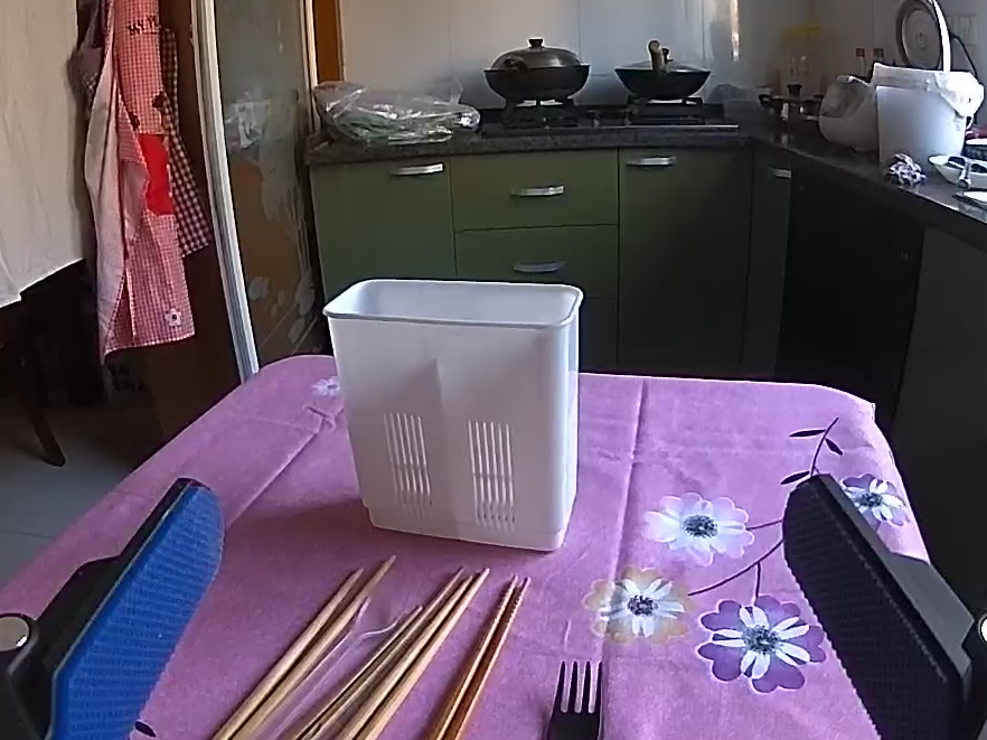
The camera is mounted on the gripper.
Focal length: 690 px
- From the camera's viewpoint, would 'go right of the aprons at 141,186' be a good hint for finding the chopsticks at 320,726?
= yes
- Which way should the aprons at 141,186 slide to get farther from the centre of the photo, left or right?
= left
- Would pulling the chopsticks at 320,726 to the right bring it closer to the centre of the photo?
= yes
